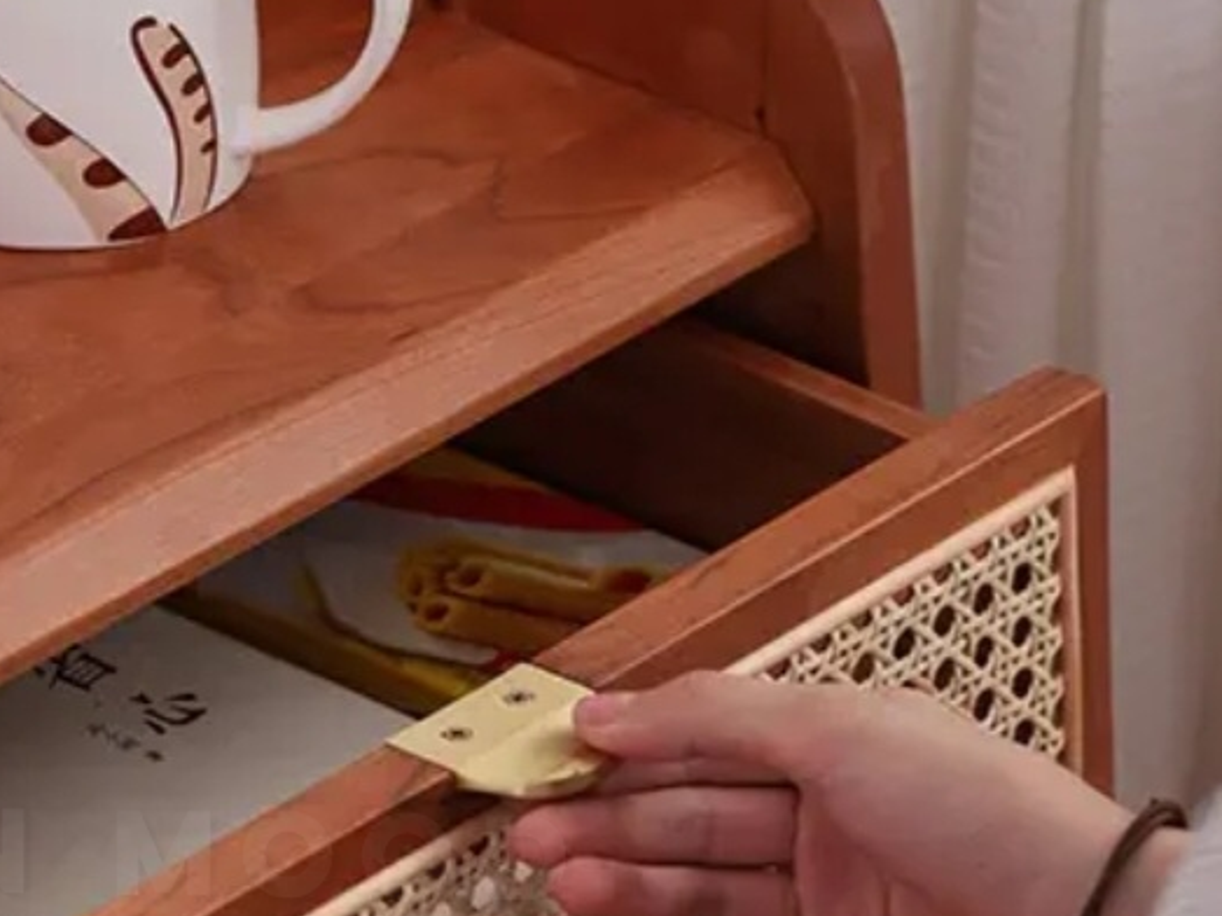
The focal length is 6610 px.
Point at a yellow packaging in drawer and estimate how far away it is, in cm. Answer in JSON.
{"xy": [433, 583], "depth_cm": 159.4}
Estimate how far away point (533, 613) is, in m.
1.578
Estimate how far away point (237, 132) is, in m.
1.532
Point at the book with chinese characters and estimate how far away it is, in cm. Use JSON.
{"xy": [31, 807], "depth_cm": 151.6}
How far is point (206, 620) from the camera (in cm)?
160.7
